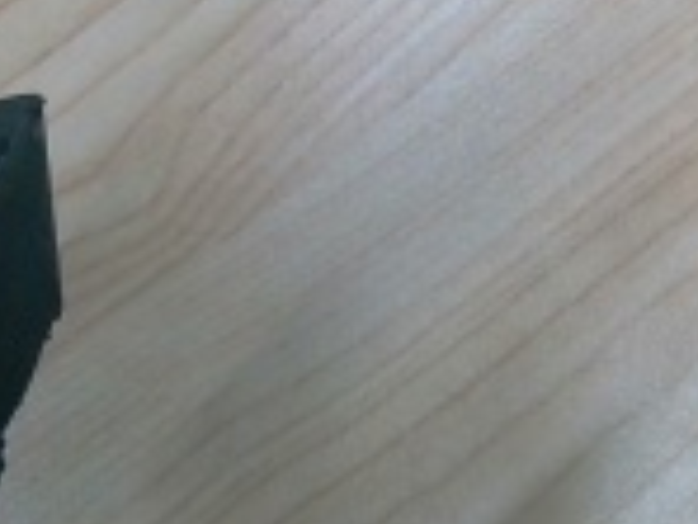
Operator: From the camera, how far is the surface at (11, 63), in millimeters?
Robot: around 141mm
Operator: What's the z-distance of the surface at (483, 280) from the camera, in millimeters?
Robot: around 133mm
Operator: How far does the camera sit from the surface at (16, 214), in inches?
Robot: around 3.6in
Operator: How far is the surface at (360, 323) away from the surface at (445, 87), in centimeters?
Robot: around 3.7cm
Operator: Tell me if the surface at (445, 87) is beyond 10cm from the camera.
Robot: yes
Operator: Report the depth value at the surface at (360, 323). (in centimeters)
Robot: around 13.0cm
